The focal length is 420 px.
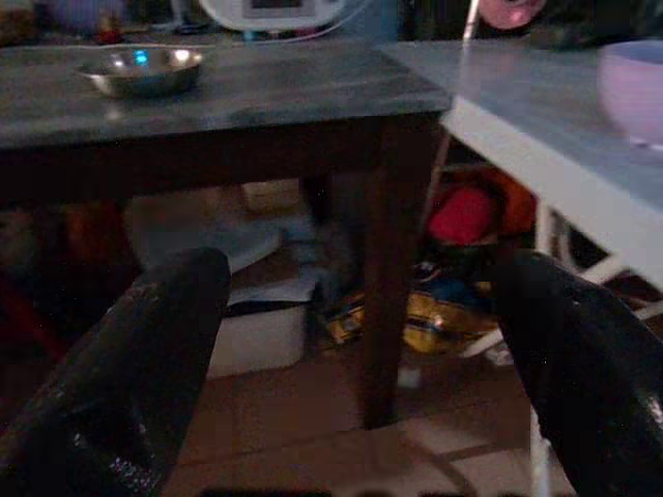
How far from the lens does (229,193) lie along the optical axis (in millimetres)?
982

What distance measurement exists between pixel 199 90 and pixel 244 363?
0.613 metres

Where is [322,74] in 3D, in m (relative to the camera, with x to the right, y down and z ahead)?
(-0.016, -0.202, 0.486)

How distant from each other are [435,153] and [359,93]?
0.110 m

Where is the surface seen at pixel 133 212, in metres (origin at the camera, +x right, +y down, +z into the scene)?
(-0.445, -0.077, 0.916)

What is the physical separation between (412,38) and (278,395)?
31.97 inches

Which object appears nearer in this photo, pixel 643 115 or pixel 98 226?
pixel 643 115

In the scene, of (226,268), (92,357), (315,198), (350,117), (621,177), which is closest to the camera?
(92,357)

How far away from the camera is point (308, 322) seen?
3.294ft

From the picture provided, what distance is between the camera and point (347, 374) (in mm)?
912

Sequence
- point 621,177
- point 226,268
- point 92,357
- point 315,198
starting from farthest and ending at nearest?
point 315,198 > point 621,177 > point 226,268 > point 92,357

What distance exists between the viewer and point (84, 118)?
37.6 cm

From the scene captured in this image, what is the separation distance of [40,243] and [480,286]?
91.7cm

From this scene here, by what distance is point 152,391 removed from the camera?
0.208 feet

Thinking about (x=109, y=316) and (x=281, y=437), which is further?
(x=281, y=437)

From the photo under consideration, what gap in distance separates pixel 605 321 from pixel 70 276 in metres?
1.059

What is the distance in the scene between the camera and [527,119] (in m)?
0.350

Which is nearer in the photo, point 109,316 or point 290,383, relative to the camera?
point 109,316

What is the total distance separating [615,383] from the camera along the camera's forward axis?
0.194 feet

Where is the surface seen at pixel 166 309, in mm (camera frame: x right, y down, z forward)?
(-28, 10, 70)

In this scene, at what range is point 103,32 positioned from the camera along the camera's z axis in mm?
654

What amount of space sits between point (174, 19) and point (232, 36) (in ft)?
0.556

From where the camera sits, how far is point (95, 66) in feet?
1.553
